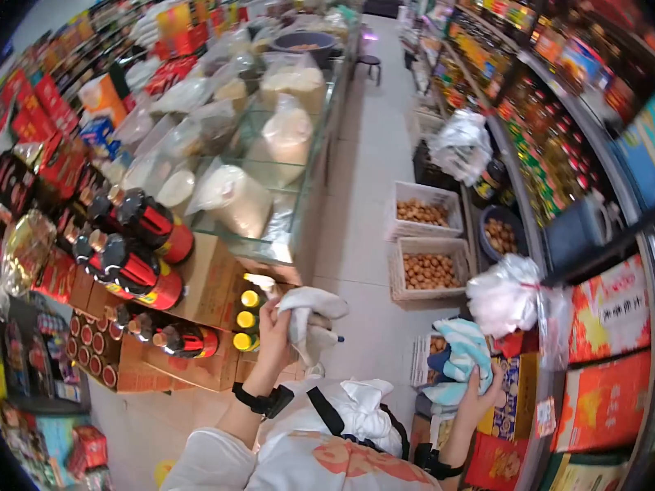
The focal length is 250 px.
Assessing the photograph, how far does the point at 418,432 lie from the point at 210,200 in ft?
4.816

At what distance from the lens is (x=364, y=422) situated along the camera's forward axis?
1.232ft

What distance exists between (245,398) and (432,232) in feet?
4.646

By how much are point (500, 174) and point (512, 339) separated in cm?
77.4

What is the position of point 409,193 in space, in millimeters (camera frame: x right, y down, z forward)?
(547, -348, 1601)

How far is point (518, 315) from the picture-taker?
600 mm

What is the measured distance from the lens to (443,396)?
1.123 feet

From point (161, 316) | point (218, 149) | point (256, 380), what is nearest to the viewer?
point (256, 380)

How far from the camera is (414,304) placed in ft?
4.536

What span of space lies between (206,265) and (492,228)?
122.9 centimetres

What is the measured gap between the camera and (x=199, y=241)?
0.619 metres

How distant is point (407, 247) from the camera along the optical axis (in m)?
1.542

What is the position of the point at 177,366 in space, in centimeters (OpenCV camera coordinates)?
(-56.1, 45.1, 73.7)

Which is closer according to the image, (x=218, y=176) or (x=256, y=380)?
(x=256, y=380)

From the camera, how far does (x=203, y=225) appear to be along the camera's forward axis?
33.65 inches

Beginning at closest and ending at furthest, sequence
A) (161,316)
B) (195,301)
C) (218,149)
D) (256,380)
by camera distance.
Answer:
(256,380) < (195,301) < (161,316) < (218,149)

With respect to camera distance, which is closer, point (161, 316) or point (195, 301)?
point (195, 301)

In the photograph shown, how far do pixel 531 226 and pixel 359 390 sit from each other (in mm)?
746

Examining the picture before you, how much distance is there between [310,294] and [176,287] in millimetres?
351

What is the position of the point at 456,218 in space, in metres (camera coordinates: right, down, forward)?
(0.870, -0.183, 1.541)

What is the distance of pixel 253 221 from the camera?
2.541 feet

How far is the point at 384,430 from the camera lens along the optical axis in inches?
14.24
